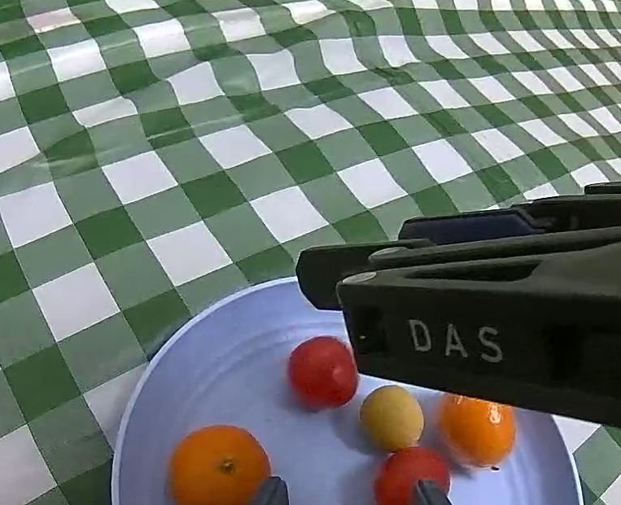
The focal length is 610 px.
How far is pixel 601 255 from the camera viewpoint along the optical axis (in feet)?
0.296

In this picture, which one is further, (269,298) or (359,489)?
(269,298)

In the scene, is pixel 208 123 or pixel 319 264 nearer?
pixel 319 264

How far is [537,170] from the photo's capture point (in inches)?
16.29

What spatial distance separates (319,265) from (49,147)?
0.699 feet

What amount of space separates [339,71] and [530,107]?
0.550 ft

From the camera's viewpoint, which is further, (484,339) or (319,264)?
(319,264)

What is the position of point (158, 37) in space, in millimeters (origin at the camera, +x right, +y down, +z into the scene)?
(-105, -150, 390)

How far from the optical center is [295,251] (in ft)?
1.022

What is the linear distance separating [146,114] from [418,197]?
0.562ft

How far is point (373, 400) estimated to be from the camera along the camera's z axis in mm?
250

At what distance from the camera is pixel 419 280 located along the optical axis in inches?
3.95

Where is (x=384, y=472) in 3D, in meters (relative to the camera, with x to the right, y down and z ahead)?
(0.029, 0.088, 0.232)

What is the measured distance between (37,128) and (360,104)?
0.209 metres

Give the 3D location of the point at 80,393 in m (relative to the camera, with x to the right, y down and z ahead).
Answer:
(-0.098, 0.057, 0.239)

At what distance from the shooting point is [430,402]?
0.271 meters

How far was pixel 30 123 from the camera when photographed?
325mm

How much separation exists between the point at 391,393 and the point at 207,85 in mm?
231

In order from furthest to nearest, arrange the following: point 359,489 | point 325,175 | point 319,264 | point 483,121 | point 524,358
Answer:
point 483,121 > point 325,175 > point 359,489 > point 319,264 > point 524,358

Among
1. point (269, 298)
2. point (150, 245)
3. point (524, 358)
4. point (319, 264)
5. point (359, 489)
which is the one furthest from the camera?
point (150, 245)

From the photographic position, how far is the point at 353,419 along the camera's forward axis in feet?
0.849

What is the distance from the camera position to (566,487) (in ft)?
0.785

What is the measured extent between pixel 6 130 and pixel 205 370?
0.195 metres
